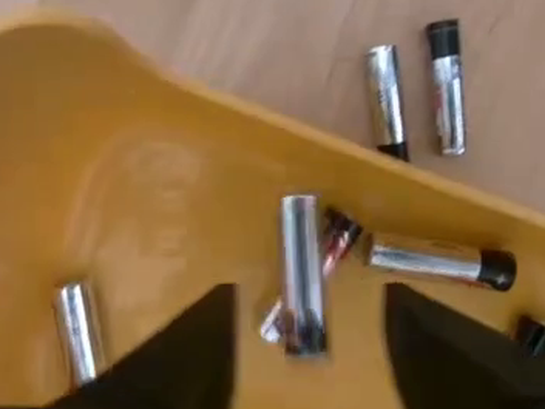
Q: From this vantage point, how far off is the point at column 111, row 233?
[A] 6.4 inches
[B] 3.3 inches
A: A
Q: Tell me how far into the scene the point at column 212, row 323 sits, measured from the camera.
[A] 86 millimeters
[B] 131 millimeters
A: A
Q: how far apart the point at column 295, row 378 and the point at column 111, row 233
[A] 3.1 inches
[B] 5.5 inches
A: A
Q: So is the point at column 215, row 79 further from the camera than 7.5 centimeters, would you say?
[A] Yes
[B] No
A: A
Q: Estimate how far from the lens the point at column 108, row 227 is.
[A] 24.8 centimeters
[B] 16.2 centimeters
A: B
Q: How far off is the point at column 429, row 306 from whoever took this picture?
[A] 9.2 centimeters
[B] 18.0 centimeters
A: A
